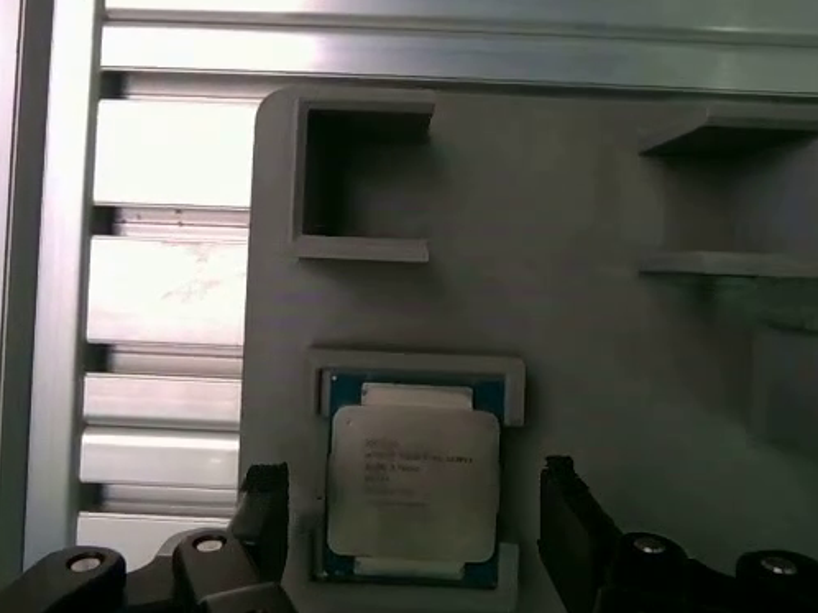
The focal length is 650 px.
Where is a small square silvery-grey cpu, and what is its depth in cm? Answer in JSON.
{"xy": [413, 487], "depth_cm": 16.4}
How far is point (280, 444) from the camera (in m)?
0.179
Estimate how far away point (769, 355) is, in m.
0.176
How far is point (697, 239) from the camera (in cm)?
18.1
